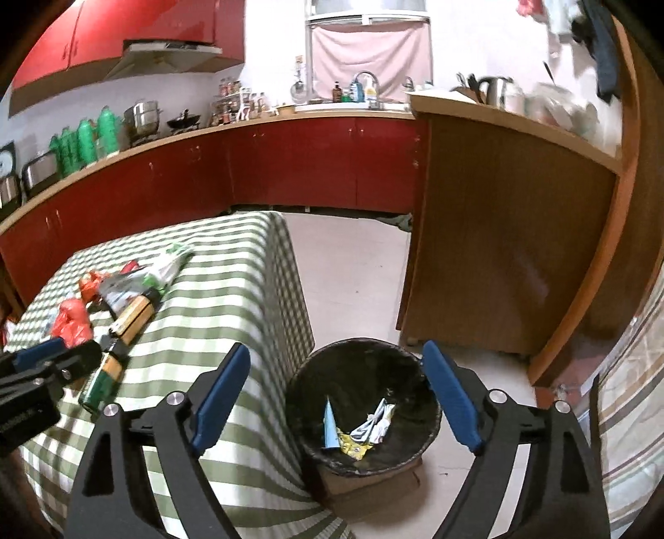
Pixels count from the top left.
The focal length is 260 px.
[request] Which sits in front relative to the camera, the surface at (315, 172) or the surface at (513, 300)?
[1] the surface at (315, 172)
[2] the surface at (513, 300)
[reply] [2] the surface at (513, 300)
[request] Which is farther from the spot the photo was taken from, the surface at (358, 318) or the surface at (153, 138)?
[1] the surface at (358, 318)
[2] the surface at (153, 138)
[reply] [2] the surface at (153, 138)
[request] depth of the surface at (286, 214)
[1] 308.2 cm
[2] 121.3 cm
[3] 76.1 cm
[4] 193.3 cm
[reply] [4] 193.3 cm
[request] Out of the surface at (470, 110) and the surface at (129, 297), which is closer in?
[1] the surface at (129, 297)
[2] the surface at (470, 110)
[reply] [1] the surface at (129, 297)
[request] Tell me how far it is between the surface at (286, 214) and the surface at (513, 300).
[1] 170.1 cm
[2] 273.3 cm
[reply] [1] 170.1 cm
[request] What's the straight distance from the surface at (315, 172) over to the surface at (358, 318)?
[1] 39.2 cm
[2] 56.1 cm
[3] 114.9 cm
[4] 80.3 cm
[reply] [3] 114.9 cm
